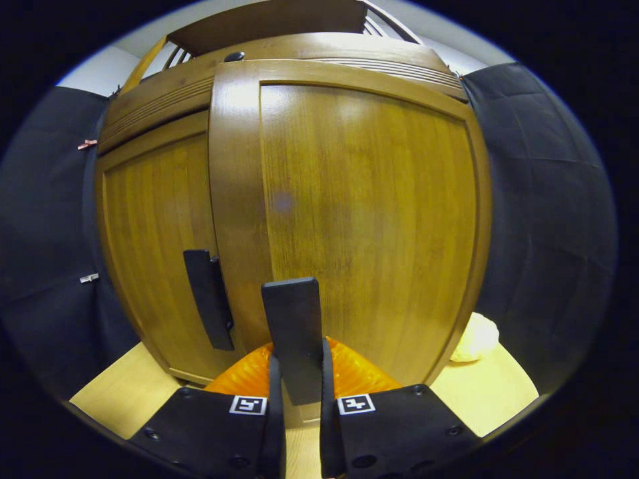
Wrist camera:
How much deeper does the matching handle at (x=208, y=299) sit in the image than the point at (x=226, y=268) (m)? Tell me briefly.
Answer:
0.058 m farther.
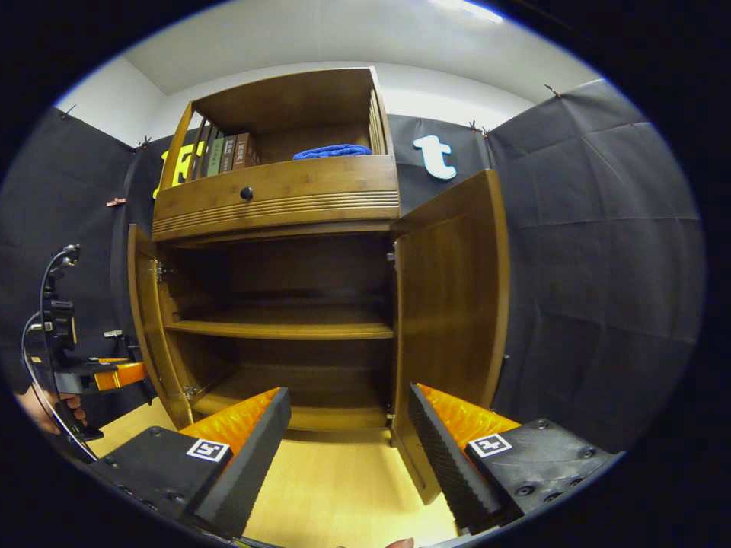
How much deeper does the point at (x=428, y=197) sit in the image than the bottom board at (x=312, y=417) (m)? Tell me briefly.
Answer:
0.485 m farther.
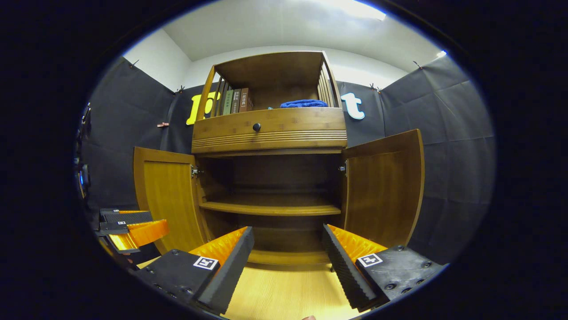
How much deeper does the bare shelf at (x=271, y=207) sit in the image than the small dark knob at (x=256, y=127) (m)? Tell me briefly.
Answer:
0.096 m farther.
